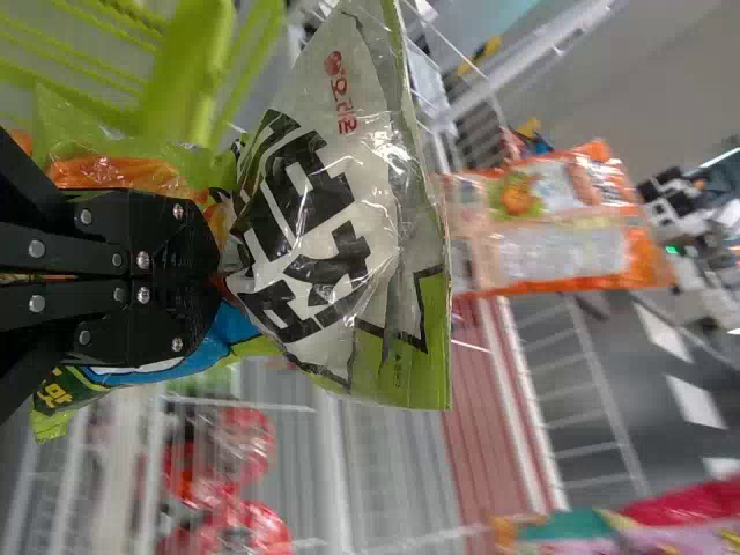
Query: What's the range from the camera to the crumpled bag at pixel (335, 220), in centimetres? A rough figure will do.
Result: Depth: 17 centimetres.
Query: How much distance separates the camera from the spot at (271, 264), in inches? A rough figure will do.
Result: Looks like 7 inches.
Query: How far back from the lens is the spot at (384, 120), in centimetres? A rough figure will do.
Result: Roughly 17 centimetres from the viewpoint.
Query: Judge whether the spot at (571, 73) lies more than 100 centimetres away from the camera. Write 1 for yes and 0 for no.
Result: 1
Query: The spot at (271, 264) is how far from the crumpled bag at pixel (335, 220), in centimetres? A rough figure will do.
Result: Estimated: 3 centimetres.
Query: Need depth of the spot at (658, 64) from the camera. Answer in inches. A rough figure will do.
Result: Somewhere near 68 inches.
